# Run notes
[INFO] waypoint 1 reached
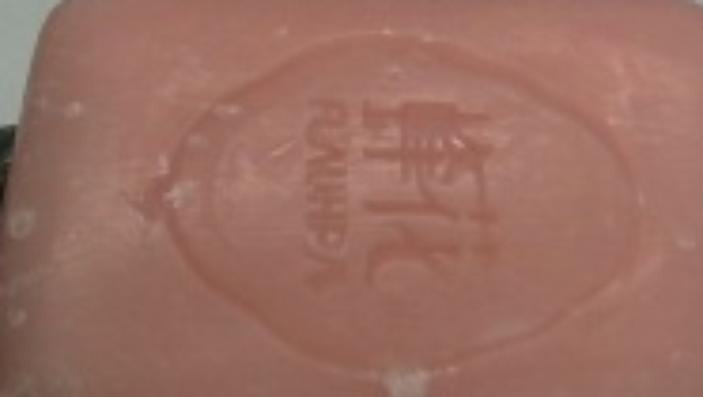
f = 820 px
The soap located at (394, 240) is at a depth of 7.7cm.
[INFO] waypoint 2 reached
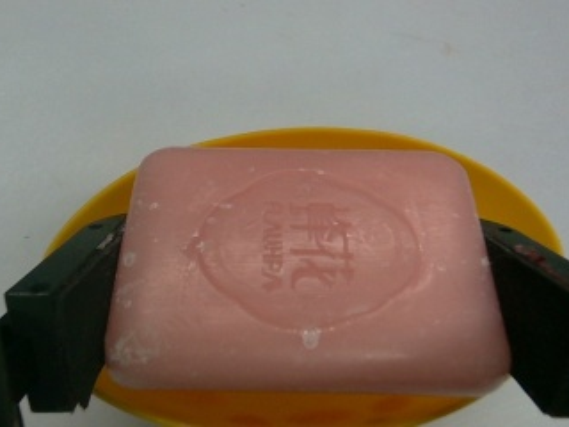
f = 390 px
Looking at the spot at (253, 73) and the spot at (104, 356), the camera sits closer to the spot at (104, 356).
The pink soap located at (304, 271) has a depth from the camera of 7.5cm.
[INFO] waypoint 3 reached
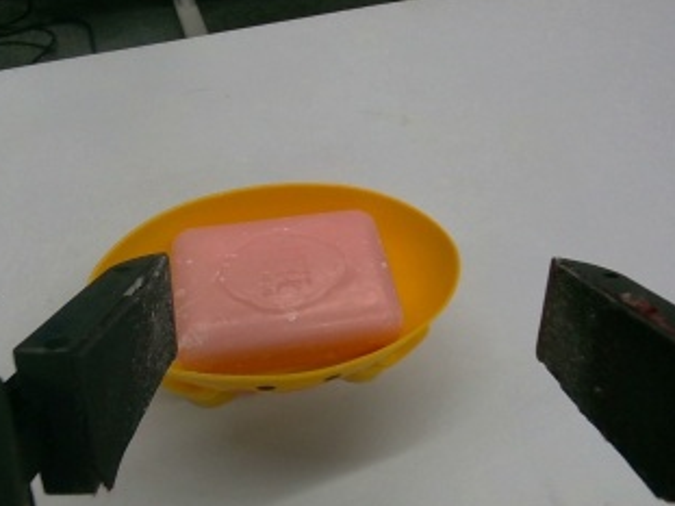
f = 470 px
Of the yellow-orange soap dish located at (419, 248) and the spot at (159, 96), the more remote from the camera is the spot at (159, 96).
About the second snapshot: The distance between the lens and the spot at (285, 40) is 19.9cm.
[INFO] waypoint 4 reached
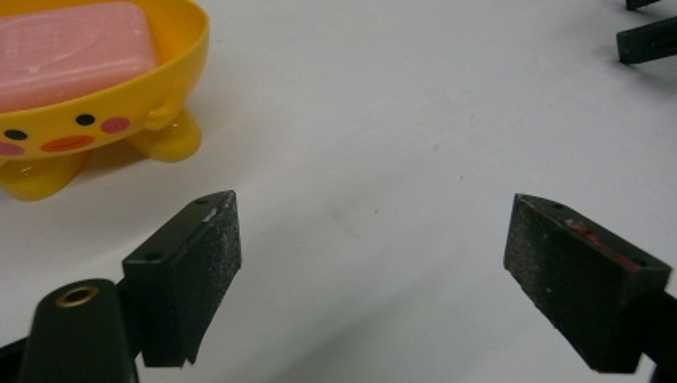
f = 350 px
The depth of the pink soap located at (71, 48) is 13.0cm.
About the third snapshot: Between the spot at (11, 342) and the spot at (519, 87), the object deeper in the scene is the spot at (519, 87).
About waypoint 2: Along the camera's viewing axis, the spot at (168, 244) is 7.6cm out.
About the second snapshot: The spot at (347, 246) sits 7.8cm from the camera.
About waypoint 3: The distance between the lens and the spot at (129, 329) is 7.4cm.
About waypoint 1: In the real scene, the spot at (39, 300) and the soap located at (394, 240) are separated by 3.3cm, point to point.
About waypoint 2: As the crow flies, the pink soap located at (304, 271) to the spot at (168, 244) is 2.8cm.
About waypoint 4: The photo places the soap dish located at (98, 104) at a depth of 12.0cm.
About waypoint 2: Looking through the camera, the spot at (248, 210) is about 8.0cm away.
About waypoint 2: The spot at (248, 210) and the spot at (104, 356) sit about 4.0cm from each other.
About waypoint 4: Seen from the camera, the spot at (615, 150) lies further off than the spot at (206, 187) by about 3.3cm.
